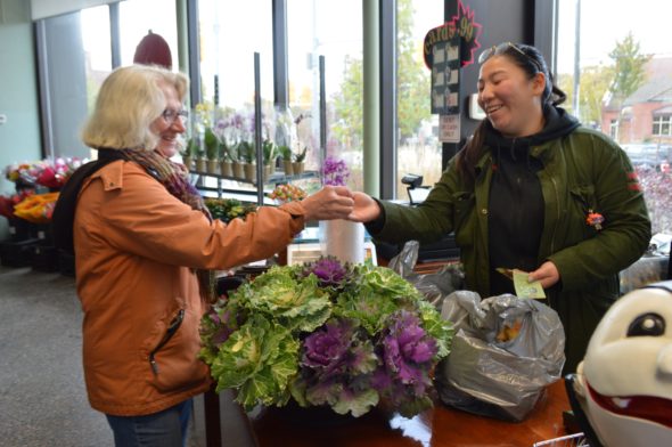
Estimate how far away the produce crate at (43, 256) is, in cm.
621.9
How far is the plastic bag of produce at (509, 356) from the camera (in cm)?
119.8
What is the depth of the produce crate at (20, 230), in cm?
652.0
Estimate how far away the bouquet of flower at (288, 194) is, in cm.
262.7
